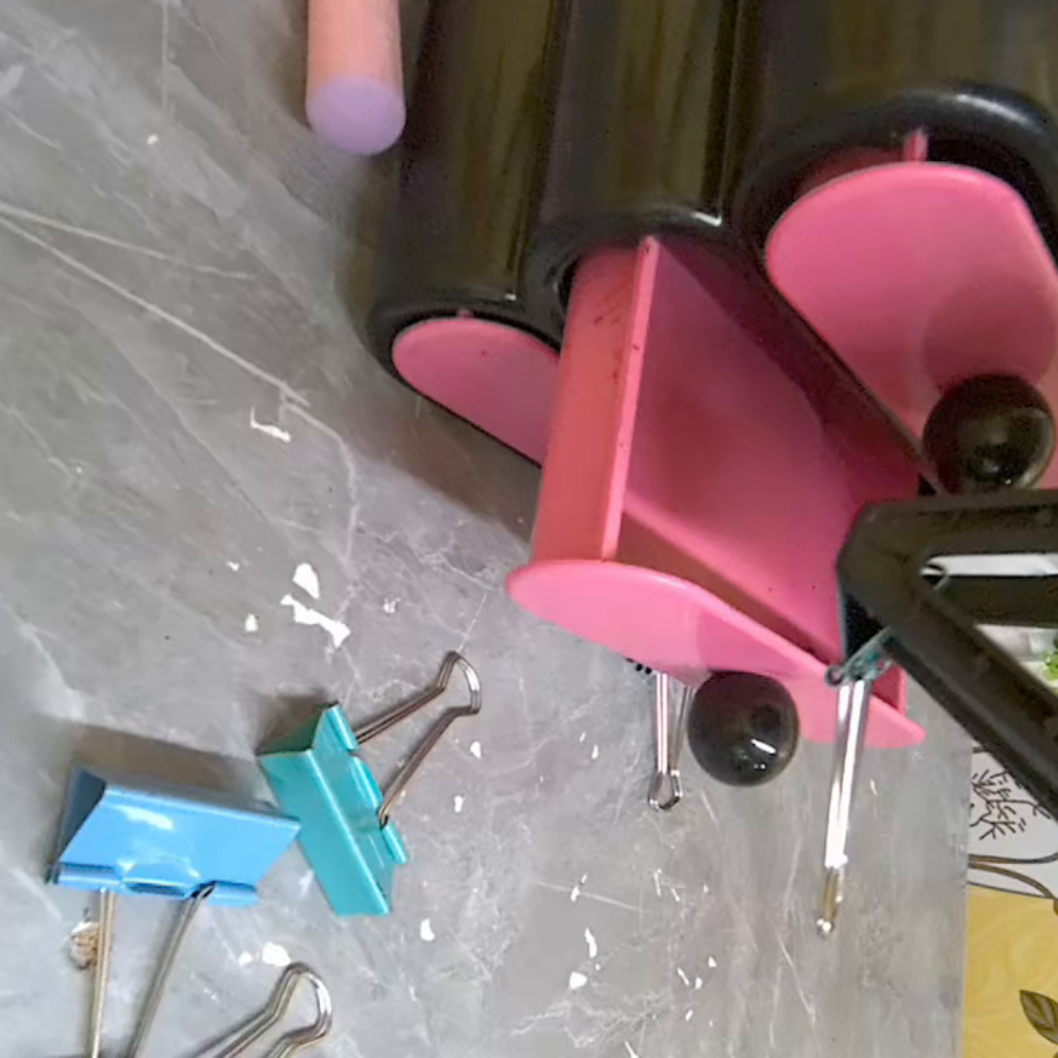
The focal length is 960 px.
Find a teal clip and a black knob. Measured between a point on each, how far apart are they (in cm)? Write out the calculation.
Teal clip: pixel (339, 803), depth ~ 25.3 cm
Black knob: pixel (738, 707), depth ~ 25.3 cm
Offset in the image plane ~ 10.8 cm
Depth offset = 25.3 - 25.3 = 0.0 cm
Distance = sqrt(offset in the image plane**2 + depth offset**2) = sqrt(10.8**2 + 0.0**2) = 10.8 cm
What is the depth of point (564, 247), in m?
0.22
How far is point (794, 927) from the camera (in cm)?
48.3
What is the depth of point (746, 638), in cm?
23.2
